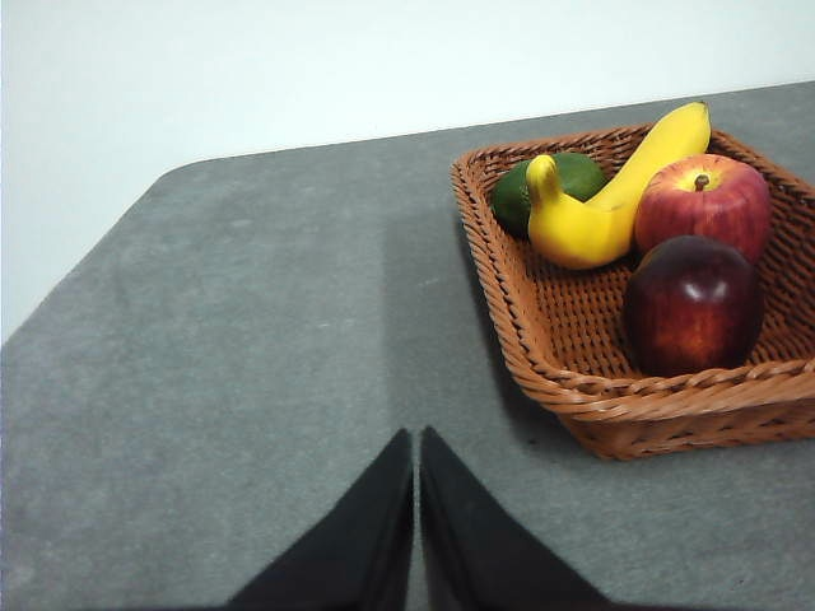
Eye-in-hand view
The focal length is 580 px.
Question: Turn this picture through a full turn: is the yellow banana seen at 613,191 then on the right or left of it?
Answer: right

Question: Would shoving the red apple seen at 702,196 leftward bring it closer to the middle of the picture?
Answer: yes

Question: If the gripper and the green fruit seen at 582,176 were listed in the camera's left-to-right order, would the green fruit seen at 582,176 come last?
Answer: yes

Question: If this photo were mirrored left to right, would the part of the brown wicker basket seen at 560,351 end up on the left half?
Answer: yes

Question: With only the camera's flash as light, would the yellow banana seen at 613,191 receive more flash light than the plum seen at 692,306?
Answer: no

Question: Suppose you stand behind the camera facing the same way. Which shoulder, right or left, is the brown wicker basket seen at 560,351 farther from?
Answer: left

